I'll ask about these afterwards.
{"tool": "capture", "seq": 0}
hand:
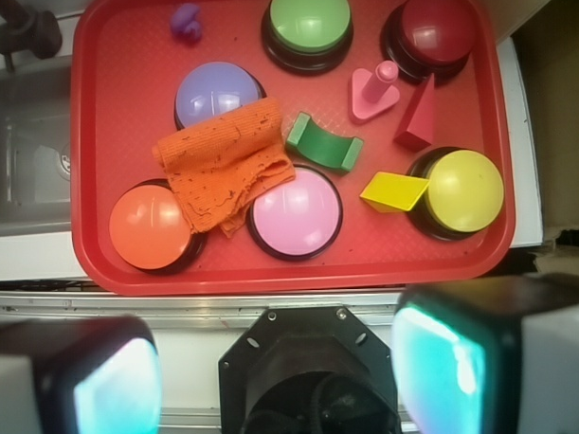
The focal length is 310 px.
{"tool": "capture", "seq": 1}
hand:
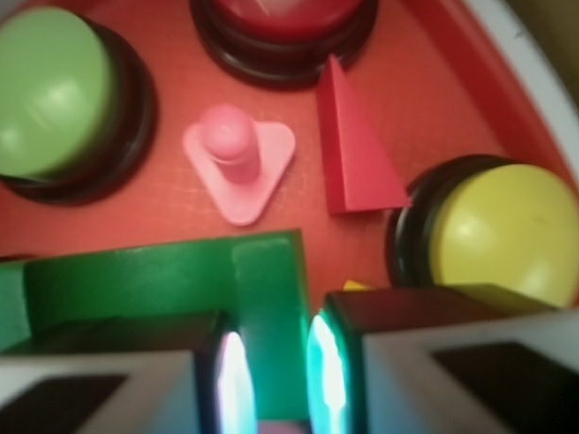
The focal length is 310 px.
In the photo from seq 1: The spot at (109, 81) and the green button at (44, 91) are 2.4cm apart.
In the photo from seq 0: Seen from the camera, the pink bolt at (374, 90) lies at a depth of 26.5cm.
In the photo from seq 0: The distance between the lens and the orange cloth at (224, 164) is 26.2cm.
